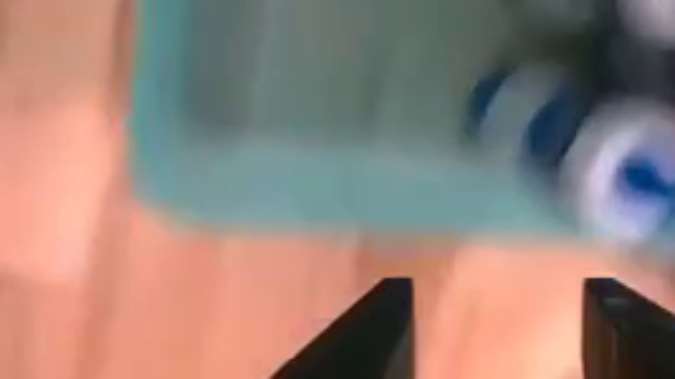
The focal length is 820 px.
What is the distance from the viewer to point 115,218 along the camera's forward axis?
274mm

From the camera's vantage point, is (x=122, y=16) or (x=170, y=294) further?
(x=170, y=294)

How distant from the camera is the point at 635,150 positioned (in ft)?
0.649

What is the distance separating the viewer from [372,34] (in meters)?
0.267

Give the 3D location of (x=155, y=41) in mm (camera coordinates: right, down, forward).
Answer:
(-55, -46, 260)

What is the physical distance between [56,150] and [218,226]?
55mm

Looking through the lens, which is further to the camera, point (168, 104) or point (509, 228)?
point (509, 228)

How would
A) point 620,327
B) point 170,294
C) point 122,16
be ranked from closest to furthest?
1. point 620,327
2. point 122,16
3. point 170,294

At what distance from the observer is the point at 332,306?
0.958 ft

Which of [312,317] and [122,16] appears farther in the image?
[312,317]

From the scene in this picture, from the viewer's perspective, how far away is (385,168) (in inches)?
11.03

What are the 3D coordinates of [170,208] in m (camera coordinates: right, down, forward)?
(-0.053, 0.006, 0.275)

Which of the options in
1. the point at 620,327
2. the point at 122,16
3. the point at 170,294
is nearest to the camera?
the point at 620,327

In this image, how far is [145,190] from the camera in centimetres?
27.2

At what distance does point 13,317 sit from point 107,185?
0.175ft

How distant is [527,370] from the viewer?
310 millimetres

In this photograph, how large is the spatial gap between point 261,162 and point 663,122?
0.430 feet

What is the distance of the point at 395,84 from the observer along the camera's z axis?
273 mm

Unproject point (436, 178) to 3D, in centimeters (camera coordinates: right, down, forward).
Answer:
(3.5, -0.4, 28.3)

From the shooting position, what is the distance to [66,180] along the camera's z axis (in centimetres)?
26.8

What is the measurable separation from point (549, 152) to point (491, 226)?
0.074 m

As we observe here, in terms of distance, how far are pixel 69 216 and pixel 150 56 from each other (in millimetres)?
57
